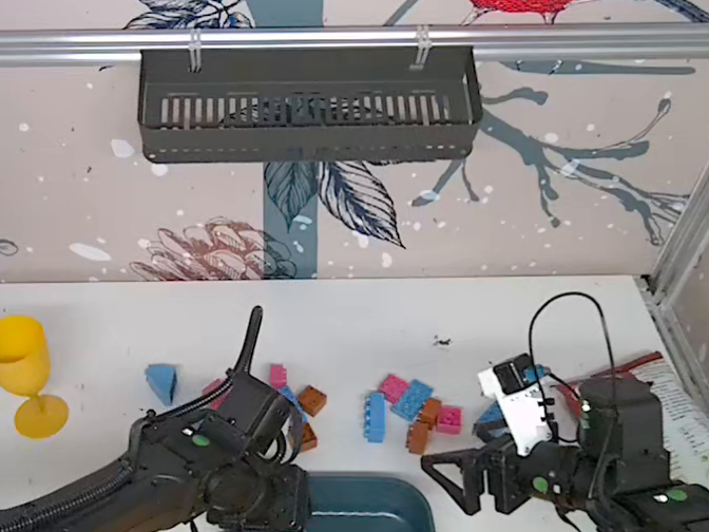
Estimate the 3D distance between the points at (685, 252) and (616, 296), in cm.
12.5
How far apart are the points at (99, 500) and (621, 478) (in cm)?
43.8
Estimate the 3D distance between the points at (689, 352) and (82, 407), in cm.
94.9
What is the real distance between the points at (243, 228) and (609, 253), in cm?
59.4
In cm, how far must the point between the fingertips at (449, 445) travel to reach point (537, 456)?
11.8
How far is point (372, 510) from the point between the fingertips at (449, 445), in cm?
17.7
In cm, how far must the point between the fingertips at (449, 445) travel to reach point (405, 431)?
21.3
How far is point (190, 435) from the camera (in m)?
0.664
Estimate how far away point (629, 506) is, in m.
0.631
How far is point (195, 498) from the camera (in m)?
0.637
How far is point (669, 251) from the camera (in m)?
1.240
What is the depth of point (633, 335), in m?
1.200
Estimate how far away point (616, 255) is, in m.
1.243
